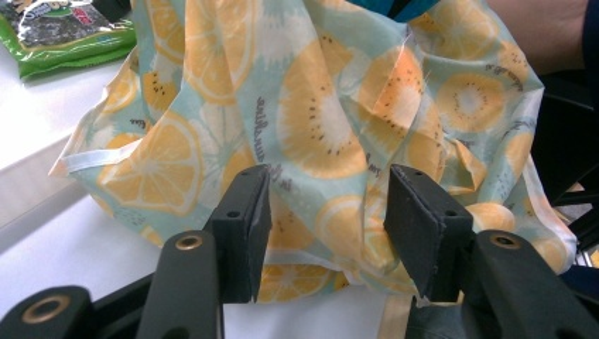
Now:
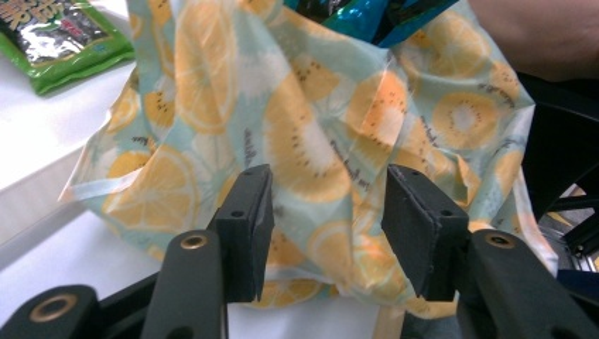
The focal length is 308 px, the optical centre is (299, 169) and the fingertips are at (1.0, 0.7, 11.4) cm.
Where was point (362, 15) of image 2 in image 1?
out of view
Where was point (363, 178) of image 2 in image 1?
[374, 163]
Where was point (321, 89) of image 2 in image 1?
[333, 65]
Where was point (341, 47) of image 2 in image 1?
[356, 19]
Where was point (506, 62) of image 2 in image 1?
[515, 43]
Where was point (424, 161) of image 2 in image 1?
[439, 146]
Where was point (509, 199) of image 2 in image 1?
[519, 183]
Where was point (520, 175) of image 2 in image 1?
[530, 159]
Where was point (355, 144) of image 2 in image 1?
[366, 126]
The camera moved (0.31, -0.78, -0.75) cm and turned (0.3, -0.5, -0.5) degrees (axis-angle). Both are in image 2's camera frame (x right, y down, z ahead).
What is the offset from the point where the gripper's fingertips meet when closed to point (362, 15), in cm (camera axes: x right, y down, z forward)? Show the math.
In image 1: out of view, so can't triangulate
Depth ~ 15.0 cm
Right of the camera = (x - centre x) * depth / focal length = (362 - 299) * 15.0 / 308 = 3.1 cm
Down from the camera = (y - centre y) * depth / focal length = (15 - 169) * 15.0 / 308 = -7.5 cm
Offset = (right, down, depth) - fingertips = (3.1, -7.5, 15.0) - (1.0, 0.7, 11.4) = (2.1, -8.2, 3.6) cm
Between the fingers? no
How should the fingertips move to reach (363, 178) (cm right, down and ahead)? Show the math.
In image 1: (374, 163)
Lens distortion: small
Without the rotation = (374, 163) rotated by (-0.3, 0.5, 0.5) degrees = (377, 165)
Shift in x = 377 - 363 = 14 px
Pixels from centre = 377 - 299 = 78 px
Depth = (focal length * move right - pixels from centre * move ahead) / shift = (308 * 0.31 - 78 * (-0.75)) / 14 = (95.48 - (-58.5)) / 14 = 153.98 / 14 = 11.0 cm
Right of the camera = (x - centre x) * depth / focal length = (363 - 299) * 11.0 / 308 = 2.3 cm
Down from the camera = (y - centre y) * depth / focal length = (178 - 169) * 11.0 / 308 = 0.3 cm
Offset = (right, down, depth) - fingertips = (2.3, 0.3, 11.0) - (1.0, 0.7, 11.4) = (1.3, -0.4, -0.4) cm
Between the fingers? yes
